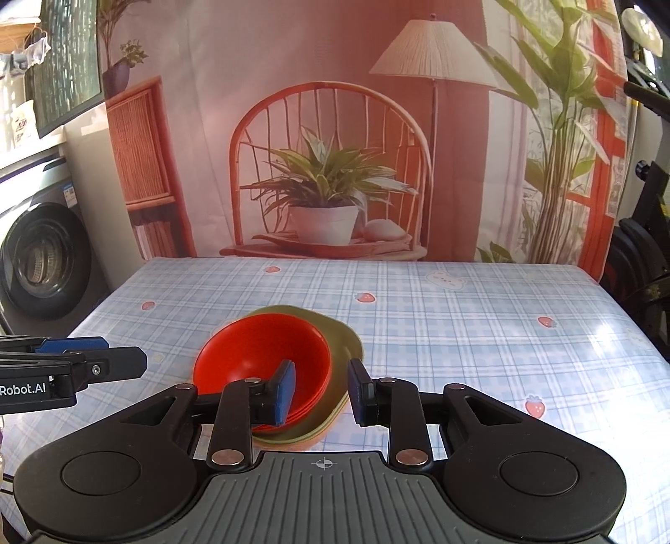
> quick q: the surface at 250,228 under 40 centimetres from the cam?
No
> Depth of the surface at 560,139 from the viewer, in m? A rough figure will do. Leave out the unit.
0.44
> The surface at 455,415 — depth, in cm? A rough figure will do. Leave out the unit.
7
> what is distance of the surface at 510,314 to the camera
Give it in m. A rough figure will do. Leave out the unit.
0.38
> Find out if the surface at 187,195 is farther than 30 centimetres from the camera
Yes
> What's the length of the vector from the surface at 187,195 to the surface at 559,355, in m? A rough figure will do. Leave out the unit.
0.75
